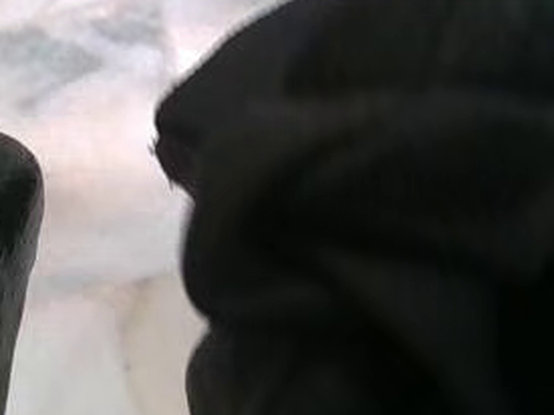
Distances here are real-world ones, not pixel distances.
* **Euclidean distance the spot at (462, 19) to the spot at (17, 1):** 1.01 meters
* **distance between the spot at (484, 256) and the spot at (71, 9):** 0.97 meters
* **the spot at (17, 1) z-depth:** 0.98 meters
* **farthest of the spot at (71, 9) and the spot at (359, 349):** the spot at (71, 9)
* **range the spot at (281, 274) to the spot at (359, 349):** 0.01 meters
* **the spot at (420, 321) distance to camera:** 0.07 meters
